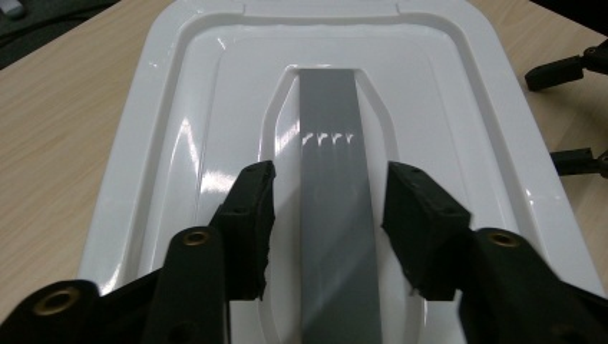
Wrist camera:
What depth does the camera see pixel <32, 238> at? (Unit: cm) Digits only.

23.8

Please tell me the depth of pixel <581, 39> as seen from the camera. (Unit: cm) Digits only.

34.0

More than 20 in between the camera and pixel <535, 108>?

No

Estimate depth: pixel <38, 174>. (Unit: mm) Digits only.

262

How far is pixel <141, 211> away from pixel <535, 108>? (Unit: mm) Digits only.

345

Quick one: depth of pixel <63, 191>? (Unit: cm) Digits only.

25.5

